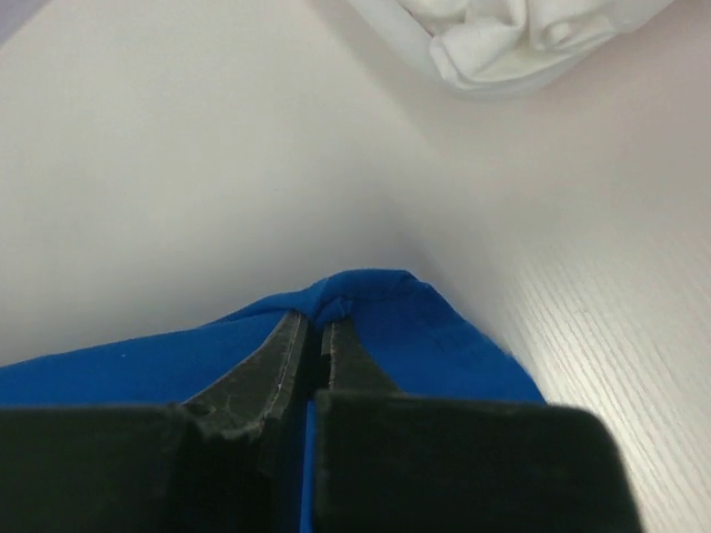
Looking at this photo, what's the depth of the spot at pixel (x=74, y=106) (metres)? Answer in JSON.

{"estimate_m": 0.385}

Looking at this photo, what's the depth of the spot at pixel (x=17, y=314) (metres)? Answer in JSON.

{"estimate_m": 0.381}

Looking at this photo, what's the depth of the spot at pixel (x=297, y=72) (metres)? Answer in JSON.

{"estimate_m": 0.326}

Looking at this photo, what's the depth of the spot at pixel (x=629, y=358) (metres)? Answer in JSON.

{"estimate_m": 0.255}

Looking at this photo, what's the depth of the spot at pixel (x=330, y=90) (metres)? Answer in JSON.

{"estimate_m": 0.318}

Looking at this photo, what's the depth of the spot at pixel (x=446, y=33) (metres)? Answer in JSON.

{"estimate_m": 0.180}

